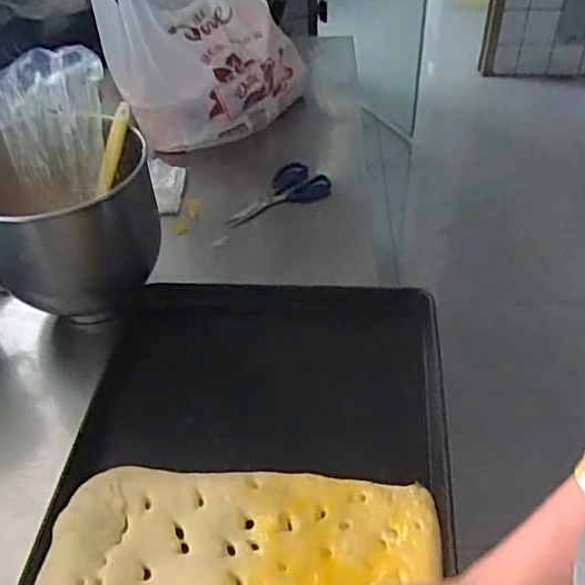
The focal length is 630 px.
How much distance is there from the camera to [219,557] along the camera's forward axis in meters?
0.589

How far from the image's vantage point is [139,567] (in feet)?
1.914

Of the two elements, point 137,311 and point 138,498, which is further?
point 137,311

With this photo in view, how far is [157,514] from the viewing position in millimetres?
632

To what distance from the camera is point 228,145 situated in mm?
1195

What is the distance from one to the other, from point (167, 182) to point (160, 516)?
566 mm

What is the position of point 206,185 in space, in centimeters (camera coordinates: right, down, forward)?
(-14.5, -17.8, 111.5)

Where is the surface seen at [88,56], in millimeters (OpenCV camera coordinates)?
(-233, -267, 776)

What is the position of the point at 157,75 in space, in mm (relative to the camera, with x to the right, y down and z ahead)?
(-211, -337, 1057)

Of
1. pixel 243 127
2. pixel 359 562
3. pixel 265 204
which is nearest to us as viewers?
pixel 359 562

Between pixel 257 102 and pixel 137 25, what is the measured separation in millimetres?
263

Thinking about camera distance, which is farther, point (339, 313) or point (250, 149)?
point (250, 149)

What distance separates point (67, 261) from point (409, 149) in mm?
2243

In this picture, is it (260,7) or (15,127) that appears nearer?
(15,127)

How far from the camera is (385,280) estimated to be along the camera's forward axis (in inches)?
93.25

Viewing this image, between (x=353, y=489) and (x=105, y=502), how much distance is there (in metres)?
0.254

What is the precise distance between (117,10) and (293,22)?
1.870 metres

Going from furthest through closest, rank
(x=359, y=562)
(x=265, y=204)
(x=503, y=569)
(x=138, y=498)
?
1. (x=265, y=204)
2. (x=138, y=498)
3. (x=359, y=562)
4. (x=503, y=569)

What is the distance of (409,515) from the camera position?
0.603 metres

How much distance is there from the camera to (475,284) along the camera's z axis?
7.711 ft

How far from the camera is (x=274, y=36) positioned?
1238 millimetres

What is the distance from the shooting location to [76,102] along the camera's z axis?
2.638 ft

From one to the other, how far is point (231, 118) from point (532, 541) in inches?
37.46
